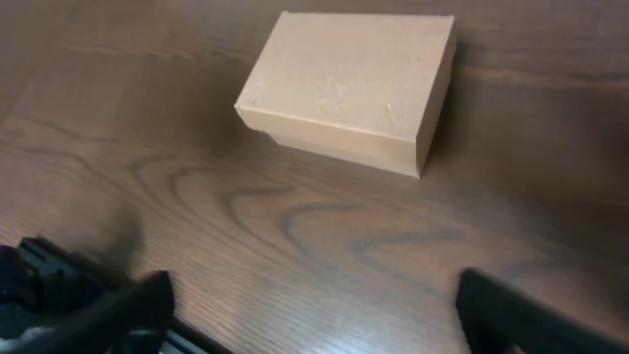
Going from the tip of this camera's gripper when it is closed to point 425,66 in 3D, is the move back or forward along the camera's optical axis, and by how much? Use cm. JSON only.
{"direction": "forward", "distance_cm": 18.9}

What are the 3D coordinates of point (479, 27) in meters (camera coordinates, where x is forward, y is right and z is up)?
(0.391, 0.208, 0.184)

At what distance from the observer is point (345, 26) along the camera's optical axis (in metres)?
0.332

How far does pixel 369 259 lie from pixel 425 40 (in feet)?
0.732

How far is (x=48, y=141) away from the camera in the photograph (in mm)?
646

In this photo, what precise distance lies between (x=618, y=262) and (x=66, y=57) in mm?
1029

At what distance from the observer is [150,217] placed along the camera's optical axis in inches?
18.62

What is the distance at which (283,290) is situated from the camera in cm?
36.3

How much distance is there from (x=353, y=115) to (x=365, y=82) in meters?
0.036

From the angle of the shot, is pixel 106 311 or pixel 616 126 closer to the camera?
pixel 106 311

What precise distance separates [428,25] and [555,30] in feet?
0.583

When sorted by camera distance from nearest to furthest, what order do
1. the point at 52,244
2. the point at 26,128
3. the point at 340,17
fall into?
the point at 340,17, the point at 52,244, the point at 26,128

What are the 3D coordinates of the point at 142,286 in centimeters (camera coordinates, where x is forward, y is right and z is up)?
(8.2, -4.3, -2.9)

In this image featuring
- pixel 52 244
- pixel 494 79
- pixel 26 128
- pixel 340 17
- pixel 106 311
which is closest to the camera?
pixel 106 311

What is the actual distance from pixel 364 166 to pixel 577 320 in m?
0.237

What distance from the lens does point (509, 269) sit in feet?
0.962

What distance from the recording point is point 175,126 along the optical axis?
0.524 m

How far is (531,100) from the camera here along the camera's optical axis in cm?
33.9

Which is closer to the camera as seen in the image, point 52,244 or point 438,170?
point 438,170

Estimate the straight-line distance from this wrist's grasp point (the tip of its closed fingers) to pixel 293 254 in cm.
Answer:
28.6

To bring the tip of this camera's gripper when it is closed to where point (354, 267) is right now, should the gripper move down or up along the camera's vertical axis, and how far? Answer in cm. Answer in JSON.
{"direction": "down", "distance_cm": 6.5}

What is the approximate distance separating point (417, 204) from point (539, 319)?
286 mm

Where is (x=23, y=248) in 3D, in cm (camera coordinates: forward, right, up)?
(52.3, -47.8, -12.0)

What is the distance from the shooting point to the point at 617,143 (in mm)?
298

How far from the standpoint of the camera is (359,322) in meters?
0.323

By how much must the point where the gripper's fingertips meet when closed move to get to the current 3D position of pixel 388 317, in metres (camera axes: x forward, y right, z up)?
(0.221, 0.077, -0.106)

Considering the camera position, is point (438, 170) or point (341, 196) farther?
point (341, 196)
